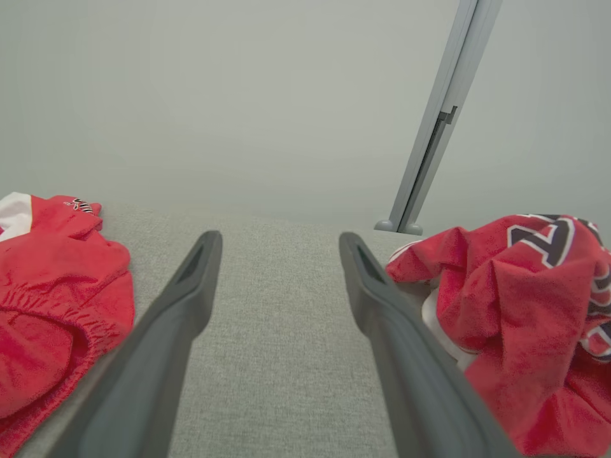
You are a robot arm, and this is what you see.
Query: What is the distance between the camera and the lettered garment at (540, 318)? Reply in plain English.
Result: Relative to the camera, the lettered garment at (540, 318) sits at a depth of 157 mm.
Query: What is the distance between the camera and the shorts at (12, 305)? Reply in plain English.
Result: Relative to the camera, the shorts at (12, 305) sits at a depth of 165 mm.
Query: What is the distance between the camera and the grey post at (431, 140)? Reply in plain English.
Result: Relative to the camera, the grey post at (431, 140) sits at a depth of 657 mm.
